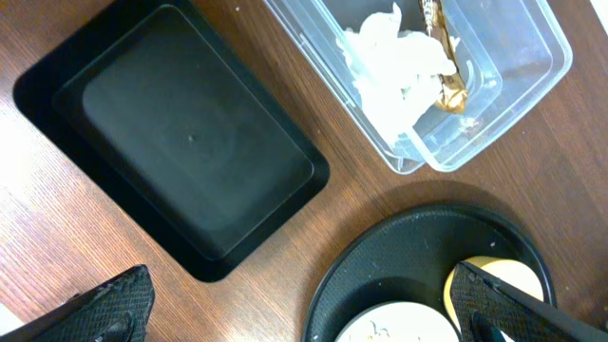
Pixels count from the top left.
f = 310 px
Query: To end up at the black rectangular tray at (142, 96), should the round black tray at (393, 266) be nudged left or right?
Result: Left.
Query: If the gripper travels 5 inches the way it's pointing, do its fingertips stop short of the point level with the round black tray at (393, 266)? True or false?
Result: True.
Query: Compared with the round black tray at (393, 266), is the black rectangular tray at (142, 96) down or up in the picture?
Result: Up.
